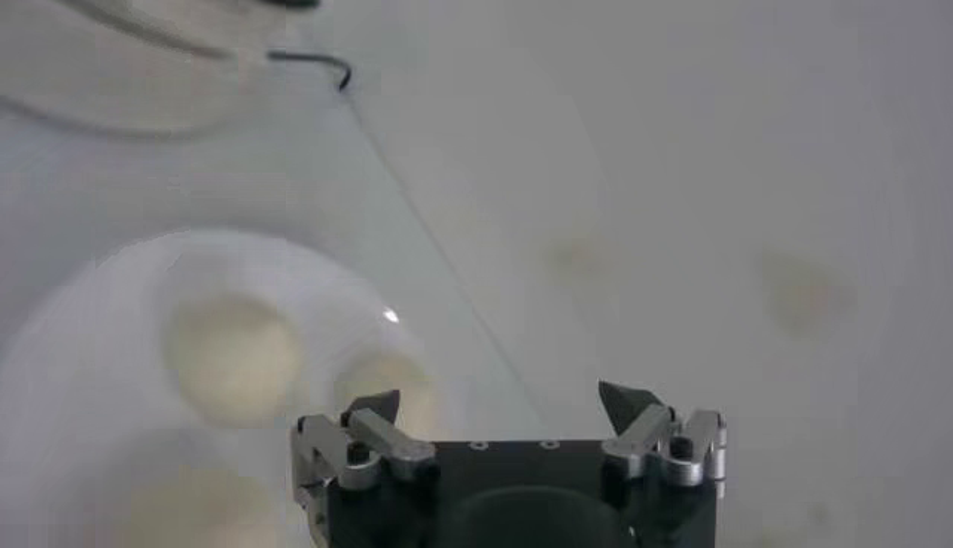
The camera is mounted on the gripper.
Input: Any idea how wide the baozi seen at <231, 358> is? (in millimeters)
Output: ~85 millimeters
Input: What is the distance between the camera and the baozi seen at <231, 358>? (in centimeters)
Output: ~32 centimeters
